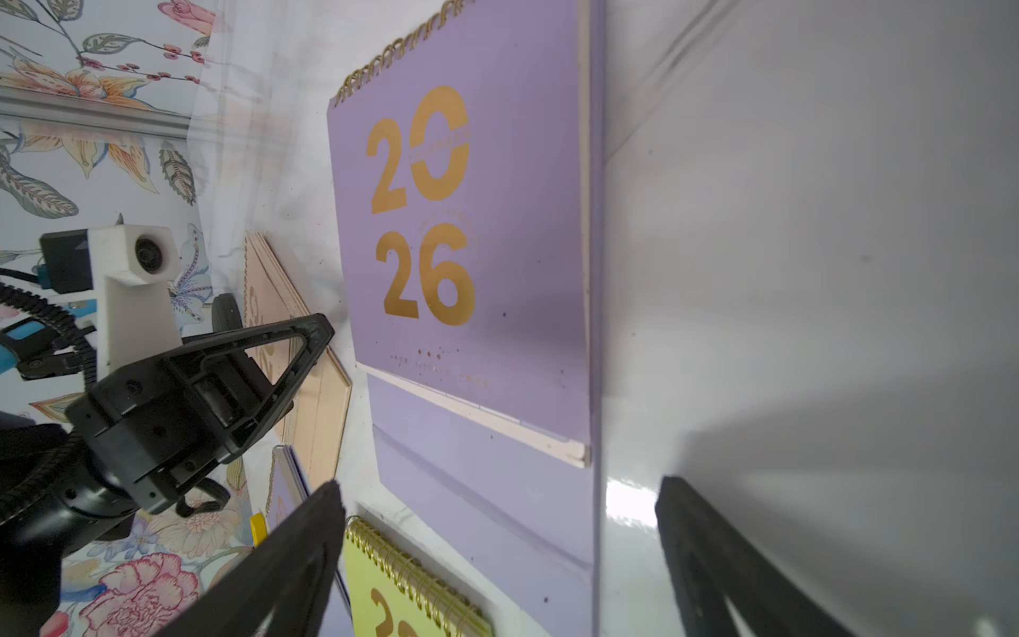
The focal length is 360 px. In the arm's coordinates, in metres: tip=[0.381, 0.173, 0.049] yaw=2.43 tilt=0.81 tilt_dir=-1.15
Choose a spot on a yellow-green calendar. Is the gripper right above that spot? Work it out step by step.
Yellow-green calendar: pixel (405, 602)
Spot straight below the gripper: (572, 454)
Error right in the picture ~ -0.097 m
Error up in the picture ~ -0.120 m
Picture right, in the arm's axes = (cos(yaw), sin(yaw)) = (cos(2.43), sin(2.43)) = (-0.757, 0.653)
Picture up, in the arm's axes = (-sin(yaw), cos(yaw)) = (-0.653, -0.757)
Move = error right * picture right + error up * picture up = -0.097 * (-0.757, 0.653) + (-0.120) * (-0.653, -0.757) = (0.152, 0.027) m
New position = tip + move = (0.381, 0.173) + (0.152, 0.027) = (0.533, 0.200) m
Distance to move = sqrt(0.152**2 + 0.027**2) = 0.154 m
Lined up (within 0.02 m)? 0.154 >= 0.02, so no
